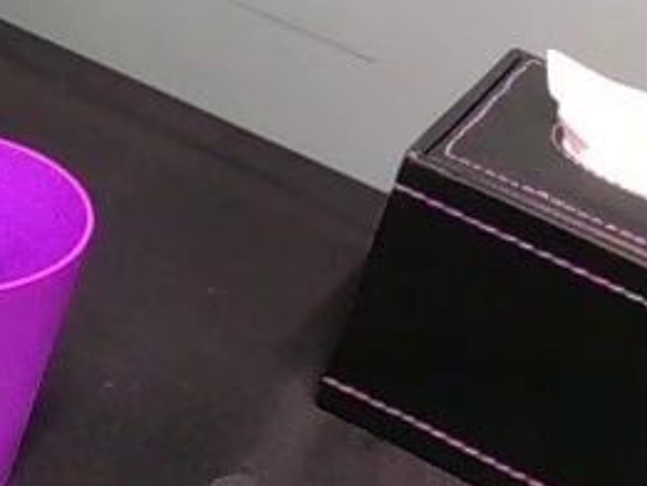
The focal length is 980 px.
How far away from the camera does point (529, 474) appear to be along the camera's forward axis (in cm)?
29.3

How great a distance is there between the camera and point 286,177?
0.43 meters

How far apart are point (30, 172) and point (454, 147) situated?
114 mm

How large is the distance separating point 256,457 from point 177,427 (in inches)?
0.98

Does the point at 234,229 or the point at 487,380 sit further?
the point at 234,229

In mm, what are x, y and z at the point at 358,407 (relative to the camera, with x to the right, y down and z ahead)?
(11, 52, 310)

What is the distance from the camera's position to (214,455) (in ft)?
0.95

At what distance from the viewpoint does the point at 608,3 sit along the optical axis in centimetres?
61.0

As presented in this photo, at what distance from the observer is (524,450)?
0.29m

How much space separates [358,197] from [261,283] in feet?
0.28

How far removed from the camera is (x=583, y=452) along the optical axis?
28.2cm

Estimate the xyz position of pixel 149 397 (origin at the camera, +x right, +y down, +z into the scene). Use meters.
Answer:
(-0.052, 0.046, 0.301)

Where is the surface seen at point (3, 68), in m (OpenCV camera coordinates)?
(-0.142, -0.078, 0.444)

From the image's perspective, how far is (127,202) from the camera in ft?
1.26

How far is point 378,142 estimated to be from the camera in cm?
71.9

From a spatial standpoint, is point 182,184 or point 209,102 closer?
point 182,184

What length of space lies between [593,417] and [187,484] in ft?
0.38

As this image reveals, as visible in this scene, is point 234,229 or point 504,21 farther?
point 504,21

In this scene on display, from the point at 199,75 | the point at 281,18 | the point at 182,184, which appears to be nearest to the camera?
the point at 182,184

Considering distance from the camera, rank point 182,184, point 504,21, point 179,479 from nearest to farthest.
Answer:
point 179,479, point 182,184, point 504,21

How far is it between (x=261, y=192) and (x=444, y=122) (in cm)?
14.0

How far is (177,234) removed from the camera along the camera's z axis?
37.5cm

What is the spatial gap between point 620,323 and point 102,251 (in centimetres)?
18.6
